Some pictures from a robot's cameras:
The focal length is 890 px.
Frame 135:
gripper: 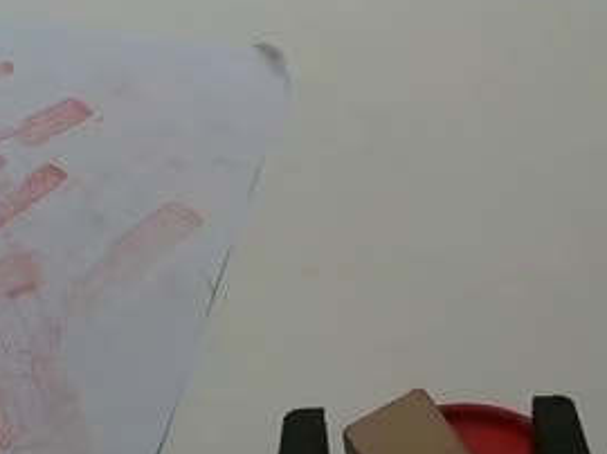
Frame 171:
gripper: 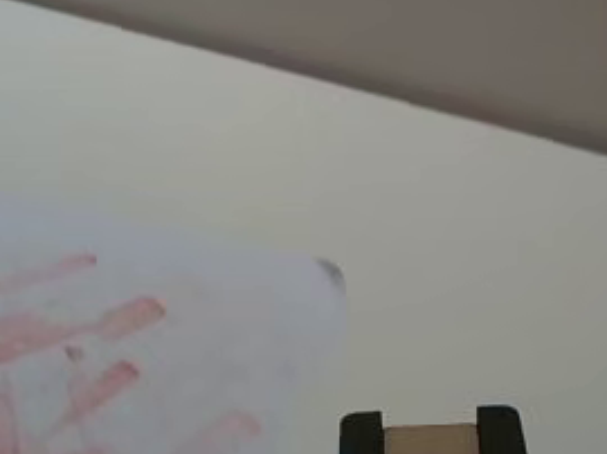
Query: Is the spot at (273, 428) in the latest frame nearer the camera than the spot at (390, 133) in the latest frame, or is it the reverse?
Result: Should be the spot at (273, 428) in the latest frame.
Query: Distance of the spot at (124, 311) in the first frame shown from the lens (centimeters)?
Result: Looks like 24.2 centimeters.
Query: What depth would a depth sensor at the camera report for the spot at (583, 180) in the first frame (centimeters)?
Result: About 25.4 centimeters.
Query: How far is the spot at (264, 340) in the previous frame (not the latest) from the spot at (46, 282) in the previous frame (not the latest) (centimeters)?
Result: 6.3 centimeters
